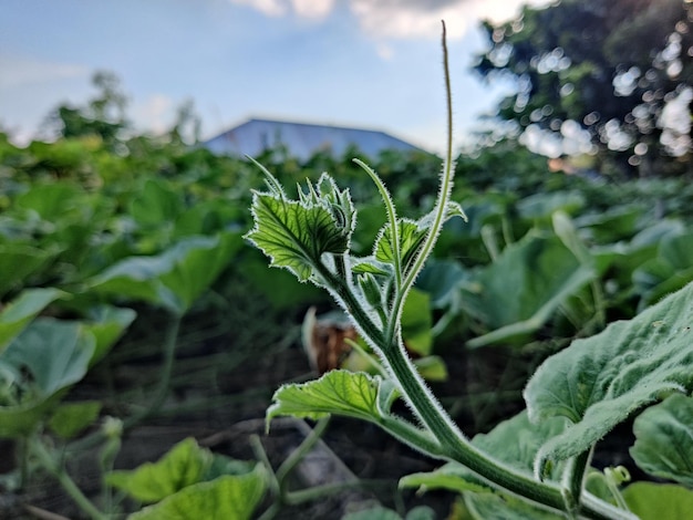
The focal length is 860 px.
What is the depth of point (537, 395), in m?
0.54
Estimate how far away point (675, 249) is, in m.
0.82
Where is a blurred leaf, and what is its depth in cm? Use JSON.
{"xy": [171, 272], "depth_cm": 95.8}
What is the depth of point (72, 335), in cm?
87.5
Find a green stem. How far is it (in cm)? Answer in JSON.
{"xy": [164, 375], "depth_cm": 100.3}
